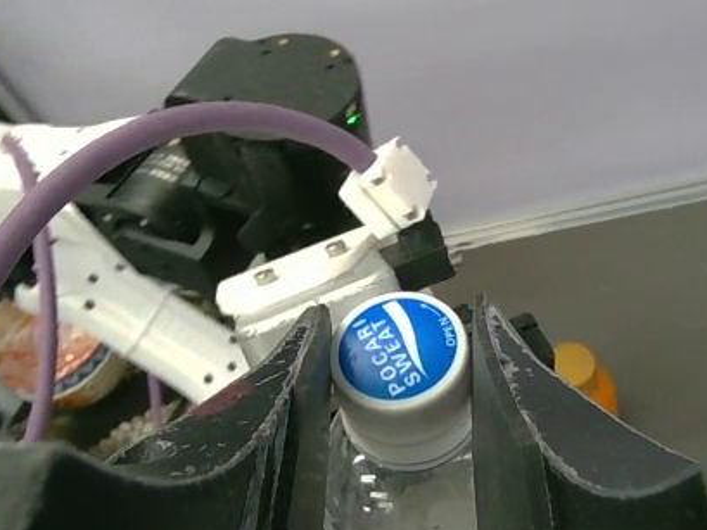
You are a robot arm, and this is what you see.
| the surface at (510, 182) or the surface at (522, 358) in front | The surface at (522, 358). |
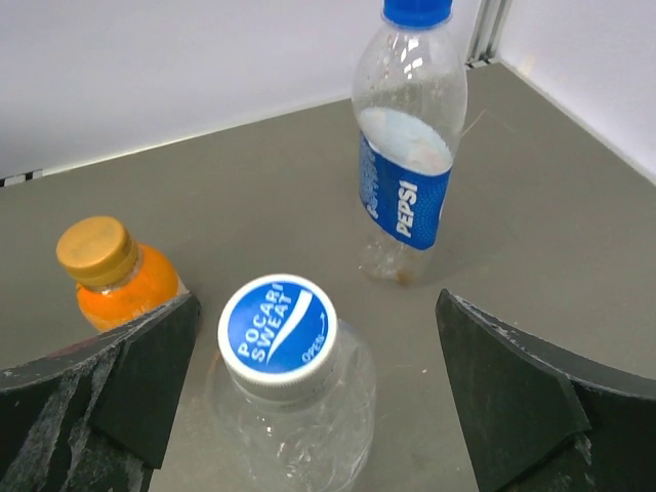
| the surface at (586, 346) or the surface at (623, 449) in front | The surface at (623, 449). |
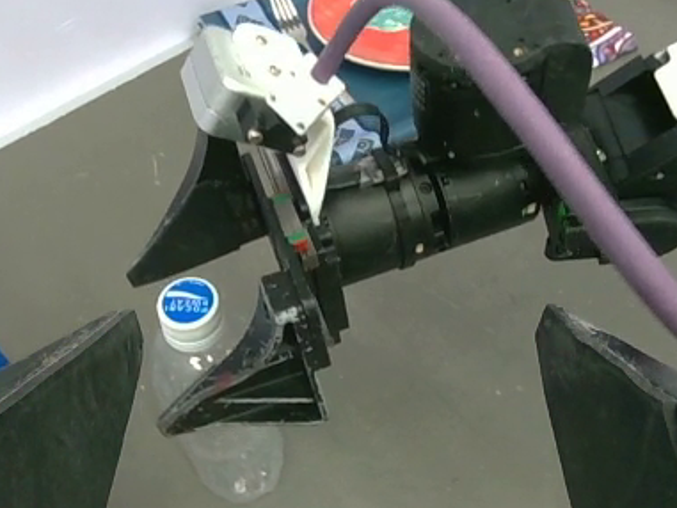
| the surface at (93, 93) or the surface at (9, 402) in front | The surface at (9, 402). |
